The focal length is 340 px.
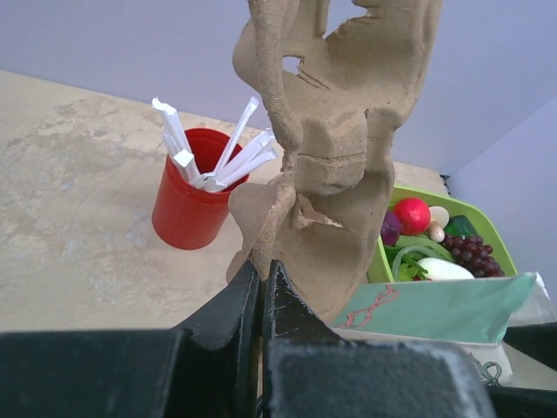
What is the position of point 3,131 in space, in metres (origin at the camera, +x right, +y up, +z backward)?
(-0.410, 0.118, -0.491)

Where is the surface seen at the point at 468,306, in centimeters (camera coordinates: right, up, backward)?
(16.2, -8.2, -29.4)

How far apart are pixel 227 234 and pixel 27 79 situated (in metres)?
0.417

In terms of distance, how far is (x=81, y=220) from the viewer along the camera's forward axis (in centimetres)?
47.1

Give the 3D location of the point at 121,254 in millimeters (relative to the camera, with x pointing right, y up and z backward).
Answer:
(-226, -60, -469)

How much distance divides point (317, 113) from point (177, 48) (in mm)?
528

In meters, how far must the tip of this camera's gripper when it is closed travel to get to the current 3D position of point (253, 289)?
0.041

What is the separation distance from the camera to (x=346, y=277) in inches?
7.95

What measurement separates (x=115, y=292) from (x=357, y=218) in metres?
0.379

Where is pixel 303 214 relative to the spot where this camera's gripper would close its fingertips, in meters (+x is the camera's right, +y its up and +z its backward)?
(0.020, 0.023, -0.053)

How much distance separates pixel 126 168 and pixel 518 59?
0.766m

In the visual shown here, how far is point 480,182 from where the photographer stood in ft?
2.930

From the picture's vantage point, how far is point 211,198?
1.342 ft

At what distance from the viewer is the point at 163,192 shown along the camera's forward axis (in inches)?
17.51

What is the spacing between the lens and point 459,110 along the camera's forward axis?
76.4 centimetres

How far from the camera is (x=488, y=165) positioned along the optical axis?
0.879m

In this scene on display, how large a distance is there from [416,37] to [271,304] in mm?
126

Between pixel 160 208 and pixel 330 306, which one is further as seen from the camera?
pixel 160 208

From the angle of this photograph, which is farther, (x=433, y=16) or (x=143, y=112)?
(x=143, y=112)

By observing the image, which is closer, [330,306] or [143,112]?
[330,306]

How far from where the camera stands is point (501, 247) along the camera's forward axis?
0.738 metres

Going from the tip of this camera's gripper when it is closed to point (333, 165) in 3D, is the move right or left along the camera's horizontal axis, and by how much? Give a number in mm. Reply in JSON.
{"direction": "right", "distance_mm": 27}

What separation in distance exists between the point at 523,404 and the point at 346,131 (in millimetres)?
203

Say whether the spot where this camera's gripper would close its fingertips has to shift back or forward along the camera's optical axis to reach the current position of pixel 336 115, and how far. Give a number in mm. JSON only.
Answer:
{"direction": "back", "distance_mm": 21}

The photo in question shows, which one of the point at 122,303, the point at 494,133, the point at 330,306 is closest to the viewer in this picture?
the point at 330,306

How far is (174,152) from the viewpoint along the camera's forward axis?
36.1 centimetres

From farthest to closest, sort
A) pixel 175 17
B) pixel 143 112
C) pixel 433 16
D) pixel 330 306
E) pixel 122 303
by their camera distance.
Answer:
pixel 143 112 > pixel 175 17 > pixel 122 303 > pixel 330 306 > pixel 433 16
